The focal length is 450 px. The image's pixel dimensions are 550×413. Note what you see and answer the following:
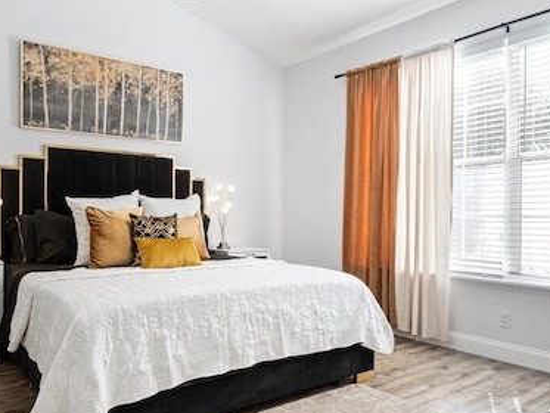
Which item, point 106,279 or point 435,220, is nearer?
point 106,279

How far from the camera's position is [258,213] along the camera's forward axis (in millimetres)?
5127

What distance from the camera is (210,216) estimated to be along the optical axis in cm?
470

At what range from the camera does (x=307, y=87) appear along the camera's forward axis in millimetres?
5118

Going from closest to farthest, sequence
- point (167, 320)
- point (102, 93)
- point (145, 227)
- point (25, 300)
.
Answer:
point (167, 320), point (25, 300), point (145, 227), point (102, 93)

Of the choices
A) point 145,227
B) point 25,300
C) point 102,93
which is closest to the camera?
point 25,300

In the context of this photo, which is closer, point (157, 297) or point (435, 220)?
point (157, 297)

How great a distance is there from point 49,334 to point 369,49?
12.5ft

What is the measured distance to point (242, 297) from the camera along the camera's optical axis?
2.27 m

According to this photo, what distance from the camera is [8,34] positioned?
133 inches

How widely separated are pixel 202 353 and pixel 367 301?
1.19m

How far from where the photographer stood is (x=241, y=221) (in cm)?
495

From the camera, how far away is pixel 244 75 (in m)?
5.01

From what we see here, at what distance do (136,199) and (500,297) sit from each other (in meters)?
2.87

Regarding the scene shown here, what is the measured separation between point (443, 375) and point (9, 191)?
343 cm

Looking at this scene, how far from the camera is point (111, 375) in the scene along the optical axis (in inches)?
68.5

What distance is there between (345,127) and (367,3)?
113 cm

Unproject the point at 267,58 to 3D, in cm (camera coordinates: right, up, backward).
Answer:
(-11, 168, -524)

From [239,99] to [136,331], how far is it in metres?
3.55

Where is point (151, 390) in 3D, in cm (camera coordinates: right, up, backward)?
(-53, -78, -185)

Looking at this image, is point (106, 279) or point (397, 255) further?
point (397, 255)

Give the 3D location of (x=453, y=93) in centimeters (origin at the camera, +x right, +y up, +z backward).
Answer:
(138, 88, -381)

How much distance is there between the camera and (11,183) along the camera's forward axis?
132 inches
